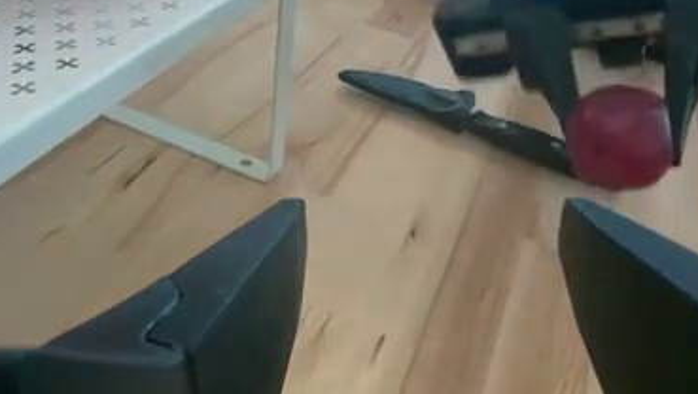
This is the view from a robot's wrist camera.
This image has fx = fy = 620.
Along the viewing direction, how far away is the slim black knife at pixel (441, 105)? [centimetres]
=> 42.6 cm.
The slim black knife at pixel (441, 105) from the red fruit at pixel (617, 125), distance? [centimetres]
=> 18.3 cm.
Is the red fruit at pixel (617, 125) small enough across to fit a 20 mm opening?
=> Nope.
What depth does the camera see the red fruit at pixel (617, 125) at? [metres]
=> 0.253 m.
